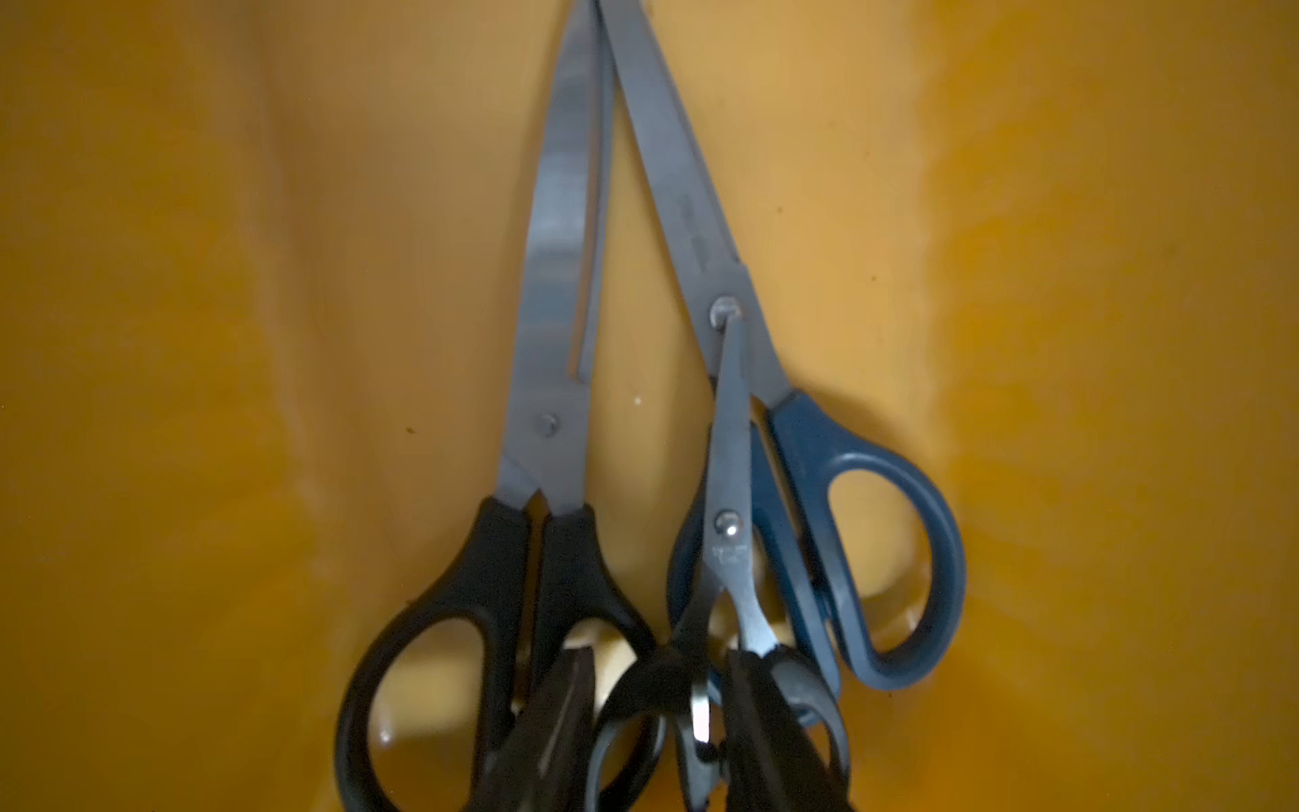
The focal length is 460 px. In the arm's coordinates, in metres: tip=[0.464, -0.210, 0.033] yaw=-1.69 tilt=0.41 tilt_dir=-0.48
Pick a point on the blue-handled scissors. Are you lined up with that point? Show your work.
Blue-handled scissors: pixel (818, 449)
Going straight down, the gripper lands at: (656, 672)
Gap right in the picture ~ 0.039 m
Gap up in the picture ~ 0.042 m
Picture right, in the arm's axes = (cos(yaw), sin(yaw)) = (cos(-1.69), sin(-1.69)) = (-0.119, -0.993)
Picture up, in the arm's axes = (-sin(yaw), cos(yaw)) = (0.993, -0.119)
Move = gap right * picture right + gap up * picture up = 0.039 * (-0.119, -0.993) + 0.042 * (0.993, -0.119) = (0.037, -0.044) m
Target = tip + move = (0.464, -0.210) + (0.037, -0.044) = (0.501, -0.254) m
Distance to move = sqrt(0.037**2 + (-0.044)**2) = 0.057 m
Lined up (within 0.02 m)? 0.057 >= 0.02, so no
